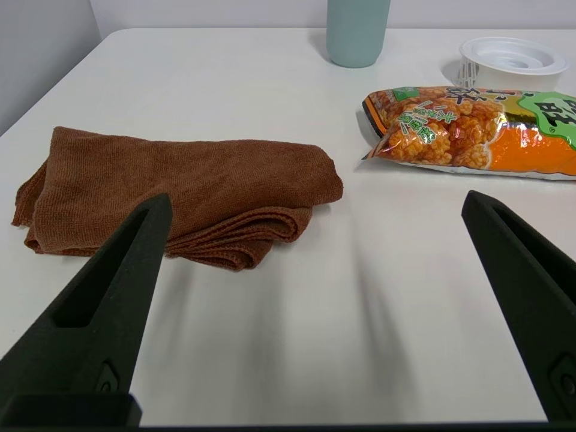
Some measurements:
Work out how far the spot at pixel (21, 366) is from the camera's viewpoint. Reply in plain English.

As far as I can tell, the spot at pixel (21, 366) is 66 mm from the camera.

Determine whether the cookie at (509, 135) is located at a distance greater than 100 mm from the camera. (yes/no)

Yes

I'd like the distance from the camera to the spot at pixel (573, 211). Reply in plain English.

The range from the camera to the spot at pixel (573, 211) is 265 mm.

